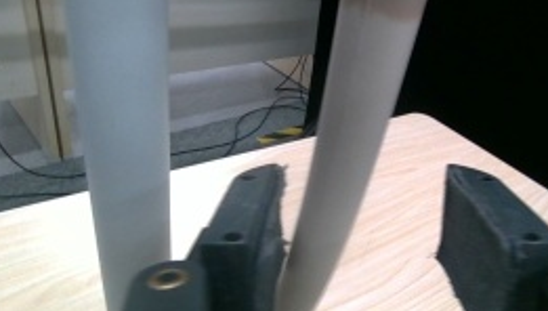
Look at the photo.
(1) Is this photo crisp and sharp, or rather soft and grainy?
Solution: It is rather soft and grainy, with little fine detail.
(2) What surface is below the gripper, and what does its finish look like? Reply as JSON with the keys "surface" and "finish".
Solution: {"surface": "tabletop", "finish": "light wood grain"}
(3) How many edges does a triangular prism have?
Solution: Nine edges
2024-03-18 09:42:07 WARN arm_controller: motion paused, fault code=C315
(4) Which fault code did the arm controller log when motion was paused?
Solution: The arm controller logged fault code C315.
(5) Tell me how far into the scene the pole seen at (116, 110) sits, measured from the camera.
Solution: 9.9 cm
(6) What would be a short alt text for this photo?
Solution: Robot gripper and two pale poles by a table
